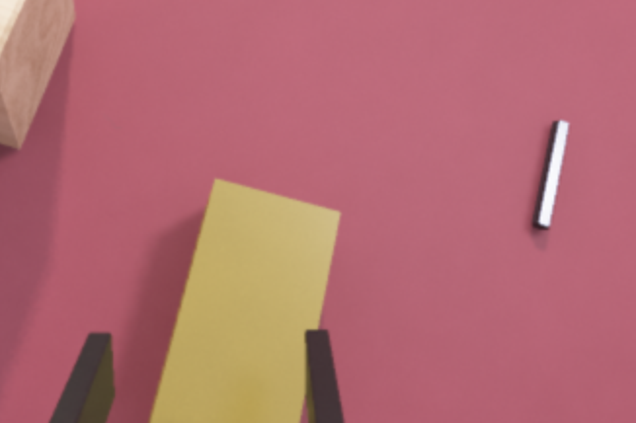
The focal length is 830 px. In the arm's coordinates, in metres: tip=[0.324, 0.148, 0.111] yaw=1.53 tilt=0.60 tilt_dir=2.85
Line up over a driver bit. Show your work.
Driver bit: pixel (551, 176)
Spot straight below the gripper: (194, 378)
Error right in the picture ≈ 0.097 m
Error up in the picture ≈ 0.053 m
Picture right, in the arm's axes = (cos(yaw), sin(yaw)) = (cos(1.53), sin(1.53)) = (0.041, 0.999)
Picture up, in the arm's axes = (-sin(yaw), cos(yaw)) = (-0.999, 0.041)
Move = error right * picture right + error up * picture up = 0.097 * (0.041, 0.999) + 0.053 * (-0.999, 0.041) = (-0.049, 0.099) m
New position = tip + move = (0.324, 0.148) + (-0.049, 0.099) = (0.275, 0.247) m
Length of the move = sqrt((-0.049)^2 + 0.099^2) = 0.110 m
Lined up already (within 0.02 m)? 0.110 >= 0.02, so no
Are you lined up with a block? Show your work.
Block: pixel (242, 328)
Spot straight below the gripper: (194, 378)
Error right in the picture ≈ 0.011 m
Error up in the picture ≈ 0.010 m
Picture right, in the arm's axes = (cos(yaw), sin(yaw)) = (cos(1.53), sin(1.53)) = (0.041, 0.999)
Picture up, in the arm's axes = (-sin(yaw), cos(yaw)) = (-0.999, 0.041)
Move = error right * picture right + error up * picture up = 0.011 * (0.041, 0.999) + 0.010 * (-0.999, 0.041) = (-0.010, 0.011) m
New position = tip + move = (0.324, 0.148) + (-0.010, 0.011) = (0.314, 0.159) m
Length of the move = sqrt((-0.010)^2 + 0.011^2) = 0.015 m
Lined up (within 0.02 m)? 0.015 < 0.02, so yes
